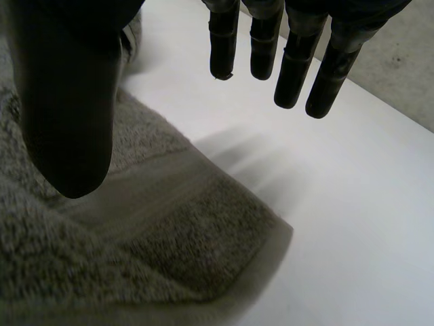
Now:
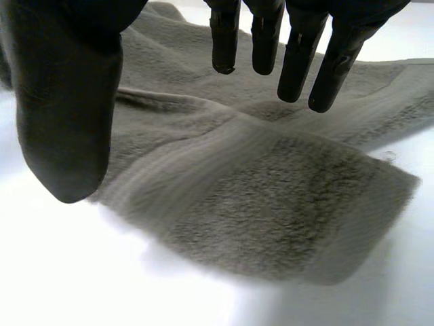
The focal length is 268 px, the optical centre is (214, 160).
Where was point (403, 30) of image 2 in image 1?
[342, 102]
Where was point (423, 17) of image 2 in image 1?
[360, 99]
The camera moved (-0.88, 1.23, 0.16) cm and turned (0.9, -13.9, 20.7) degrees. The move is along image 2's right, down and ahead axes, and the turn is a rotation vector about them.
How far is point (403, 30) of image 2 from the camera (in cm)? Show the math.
Match in image 1: (342, 102)
Lens distortion: small
Without the rotation = (342, 102) rotated by (-0.9, 13.9, -20.7) degrees = (397, 38)
Parallax in y = 38 − 30 = 8 px, too small to triangulate
Depth ≈ 40.9 cm
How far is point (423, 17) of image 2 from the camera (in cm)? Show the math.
Match in image 1: (360, 99)
Lens distortion: small
Without the rotation = (360, 99) rotated by (-0.9, 13.9, -20.7) degrees = (418, 25)
Parallax in y = 25 − 17 = 8 px, too small to triangulate
Depth ≈ 44.0 cm
